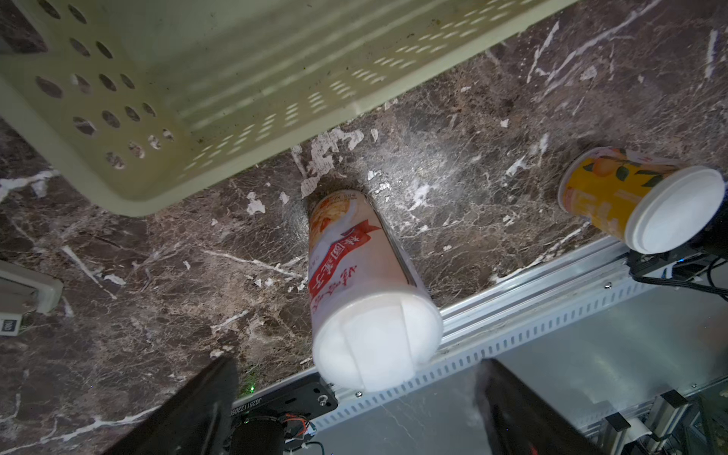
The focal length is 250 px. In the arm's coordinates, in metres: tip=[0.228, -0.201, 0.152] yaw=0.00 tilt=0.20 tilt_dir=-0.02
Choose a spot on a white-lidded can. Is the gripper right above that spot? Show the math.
White-lidded can: at (375, 315)
Going straight down, the gripper lands at: (346, 323)
Error right in the image: about 0.013 m
Error up in the image: about 0.004 m
Image right, in the arm's axes = (cos(yaw), sin(yaw)) = (cos(0.00), sin(0.00)) = (1.000, 0.000)
Image up, in the arm's axes = (-sin(yaw), cos(yaw)) = (0.000, 1.000)
Move = error right * image right + error up * image up = 0.013 * (1.000, 0.000) + 0.004 * (0.000, 1.000) = (0.013, 0.004) m
New position = tip + move = (0.228, -0.201) + (0.013, 0.004) = (0.241, -0.197) m
Length of the move = sqrt(0.013^2 + 0.004^2) = 0.014 m
Lined up (within 0.02 m)? 0.014 < 0.02, so yes
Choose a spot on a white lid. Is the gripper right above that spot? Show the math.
White lid: at (377, 340)
Going straight down, the gripper lands at: (346, 323)
Error right in the image: about 0.015 m
Error up in the image: about -0.010 m
Image right, in the arm's axes = (cos(yaw), sin(yaw)) = (cos(0.00), sin(0.00)) = (1.000, 0.000)
Image up, in the arm's axes = (-sin(yaw), cos(yaw)) = (0.000, 1.000)
Move = error right * image right + error up * image up = 0.015 * (1.000, 0.000) + (-0.010) * (0.000, 1.000) = (0.015, -0.010) m
New position = tip + move = (0.228, -0.201) + (0.015, -0.010) = (0.243, -0.211) m
Length of the move = sqrt(0.015^2 + (-0.010)^2) = 0.018 m
Lined up (within 0.02 m)? 0.018 < 0.02, so yes
